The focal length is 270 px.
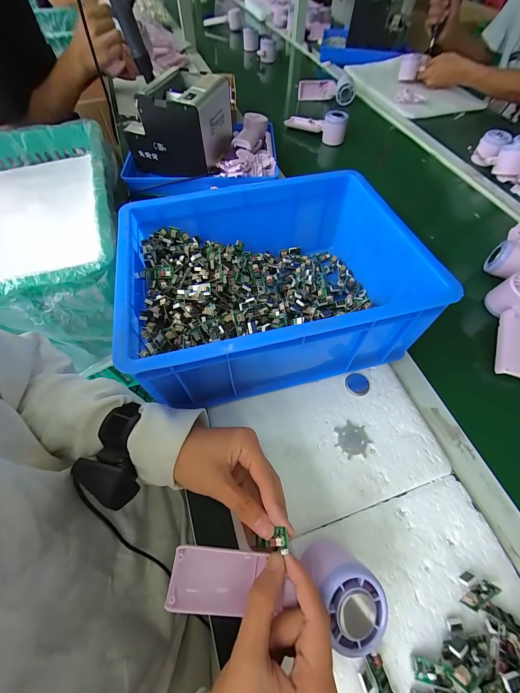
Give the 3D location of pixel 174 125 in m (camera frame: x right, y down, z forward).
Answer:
(-0.153, -0.399, 0.485)

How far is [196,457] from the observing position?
24.5 cm

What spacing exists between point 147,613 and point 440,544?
0.323 m

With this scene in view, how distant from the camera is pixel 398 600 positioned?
0.250m

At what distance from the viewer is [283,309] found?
335mm

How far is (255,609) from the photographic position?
18.9cm

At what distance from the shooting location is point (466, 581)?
0.253 metres

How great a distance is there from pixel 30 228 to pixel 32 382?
543mm

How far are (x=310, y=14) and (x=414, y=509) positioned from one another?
1.680 metres

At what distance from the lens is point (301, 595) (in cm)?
19.7

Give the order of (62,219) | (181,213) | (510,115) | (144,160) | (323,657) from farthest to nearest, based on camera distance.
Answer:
(510,115)
(62,219)
(144,160)
(181,213)
(323,657)

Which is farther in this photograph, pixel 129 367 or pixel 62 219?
pixel 62 219

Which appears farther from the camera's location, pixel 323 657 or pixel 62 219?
pixel 62 219

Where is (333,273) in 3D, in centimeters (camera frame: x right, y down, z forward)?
(12.2, -12.2, 44.8)

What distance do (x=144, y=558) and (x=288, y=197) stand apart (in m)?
0.516

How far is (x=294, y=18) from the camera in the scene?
1.022 meters

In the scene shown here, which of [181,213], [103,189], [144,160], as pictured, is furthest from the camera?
[144,160]

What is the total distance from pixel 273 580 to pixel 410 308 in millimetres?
255

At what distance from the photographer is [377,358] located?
1.152 feet

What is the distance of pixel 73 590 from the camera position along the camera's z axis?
0.231 m

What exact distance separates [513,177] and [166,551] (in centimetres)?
95.1

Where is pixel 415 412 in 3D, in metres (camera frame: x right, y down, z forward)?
(0.194, 0.082, 0.337)

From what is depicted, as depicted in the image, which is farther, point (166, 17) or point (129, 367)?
point (166, 17)
